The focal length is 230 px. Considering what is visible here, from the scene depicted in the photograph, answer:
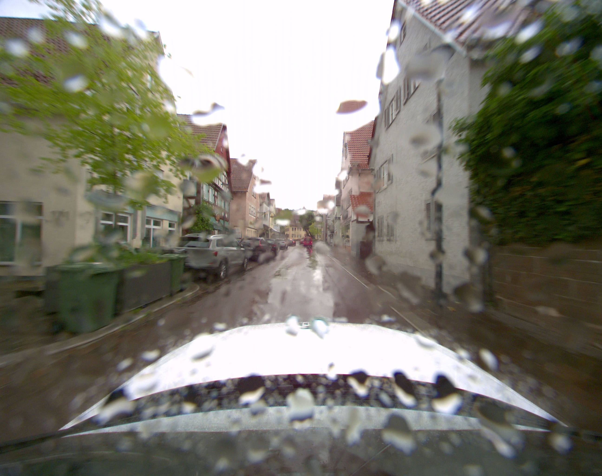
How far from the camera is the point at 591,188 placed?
9.40 feet

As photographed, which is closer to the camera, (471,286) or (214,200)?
(471,286)

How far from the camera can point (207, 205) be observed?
16.8 metres

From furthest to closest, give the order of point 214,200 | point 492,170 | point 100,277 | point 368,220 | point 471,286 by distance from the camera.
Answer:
1. point 214,200
2. point 368,220
3. point 471,286
4. point 492,170
5. point 100,277

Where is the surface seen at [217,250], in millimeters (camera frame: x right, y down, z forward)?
(-3054, 489, 7869)

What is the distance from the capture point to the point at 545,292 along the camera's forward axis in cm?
363

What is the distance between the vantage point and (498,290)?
4.49m

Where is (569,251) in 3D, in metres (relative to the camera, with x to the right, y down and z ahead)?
(3.89, 0.21, 3.32)

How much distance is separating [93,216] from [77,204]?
0.72 meters

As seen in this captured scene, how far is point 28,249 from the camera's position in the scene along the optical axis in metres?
7.36

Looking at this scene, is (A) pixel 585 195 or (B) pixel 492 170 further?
(B) pixel 492 170

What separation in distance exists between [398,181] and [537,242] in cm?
608

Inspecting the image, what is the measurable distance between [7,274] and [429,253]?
13.5 m

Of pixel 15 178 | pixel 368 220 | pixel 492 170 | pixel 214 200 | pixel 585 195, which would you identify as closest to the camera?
pixel 585 195

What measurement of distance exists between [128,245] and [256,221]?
3124 cm

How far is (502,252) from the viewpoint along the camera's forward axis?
14.5 feet

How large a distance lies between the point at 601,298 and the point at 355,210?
14.5 metres

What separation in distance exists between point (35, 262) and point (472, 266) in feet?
42.7

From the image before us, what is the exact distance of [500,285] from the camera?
14.6ft

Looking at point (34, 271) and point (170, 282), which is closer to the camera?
point (170, 282)

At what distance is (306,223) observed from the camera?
70.5 metres

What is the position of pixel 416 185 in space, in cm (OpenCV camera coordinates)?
(386, -174, 780)

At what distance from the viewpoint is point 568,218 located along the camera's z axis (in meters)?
3.21
